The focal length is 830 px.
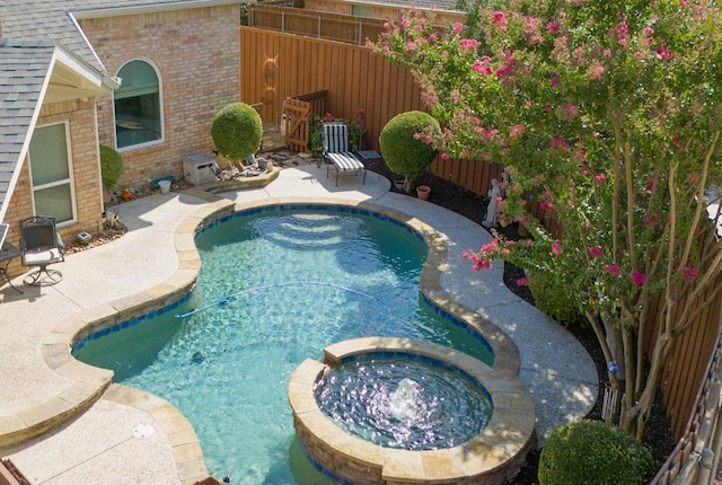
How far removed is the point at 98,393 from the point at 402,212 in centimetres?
801

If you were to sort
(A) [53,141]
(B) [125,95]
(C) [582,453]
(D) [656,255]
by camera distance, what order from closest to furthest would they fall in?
(C) [582,453]
(D) [656,255]
(A) [53,141]
(B) [125,95]

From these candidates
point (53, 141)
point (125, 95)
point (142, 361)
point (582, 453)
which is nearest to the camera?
point (582, 453)

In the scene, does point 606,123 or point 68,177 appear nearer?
point 606,123

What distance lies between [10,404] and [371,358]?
4602mm

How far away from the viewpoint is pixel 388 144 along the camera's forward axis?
17.1 meters

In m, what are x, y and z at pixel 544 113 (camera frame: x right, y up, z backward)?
(1.89, 1.33, -8.58)

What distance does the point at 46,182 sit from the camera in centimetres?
1399

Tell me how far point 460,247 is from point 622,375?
16.0 ft

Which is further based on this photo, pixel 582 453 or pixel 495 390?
pixel 495 390

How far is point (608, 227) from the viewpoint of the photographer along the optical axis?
9.69 meters

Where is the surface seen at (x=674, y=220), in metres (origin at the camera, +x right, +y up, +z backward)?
(3.11, 0.22, -8.27)

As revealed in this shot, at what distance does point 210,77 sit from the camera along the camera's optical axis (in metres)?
17.7

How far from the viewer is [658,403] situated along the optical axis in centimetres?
1048

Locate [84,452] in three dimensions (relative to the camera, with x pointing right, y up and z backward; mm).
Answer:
(-3096, -2352, -9312)

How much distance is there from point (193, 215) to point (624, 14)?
31.7 ft

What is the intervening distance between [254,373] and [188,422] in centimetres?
142

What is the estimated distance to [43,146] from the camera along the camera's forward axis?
45.2ft

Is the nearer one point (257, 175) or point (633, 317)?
point (633, 317)

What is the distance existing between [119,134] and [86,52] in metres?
2.55

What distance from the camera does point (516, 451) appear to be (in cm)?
931

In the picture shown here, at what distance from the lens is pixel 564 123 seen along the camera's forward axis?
27.8 ft

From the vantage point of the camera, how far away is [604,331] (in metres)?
12.1
